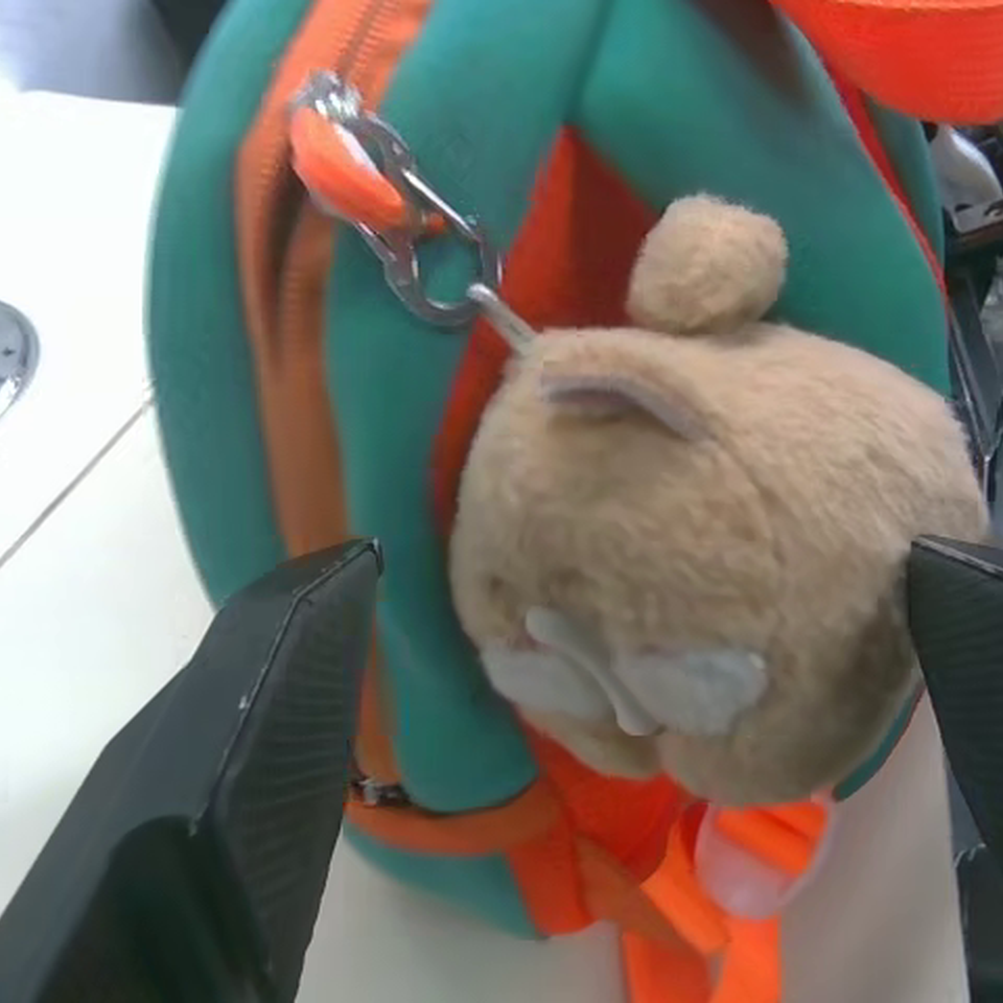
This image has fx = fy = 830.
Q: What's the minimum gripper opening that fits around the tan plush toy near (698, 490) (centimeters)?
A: Approximately 6.9 cm.
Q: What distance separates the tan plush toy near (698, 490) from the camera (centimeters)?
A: Approximately 9.4 cm.
